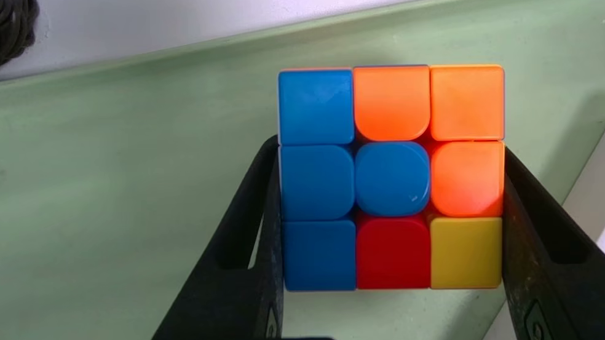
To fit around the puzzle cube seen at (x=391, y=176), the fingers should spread 0.06 m.
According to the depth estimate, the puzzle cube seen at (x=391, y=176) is 0.11 m from the camera.
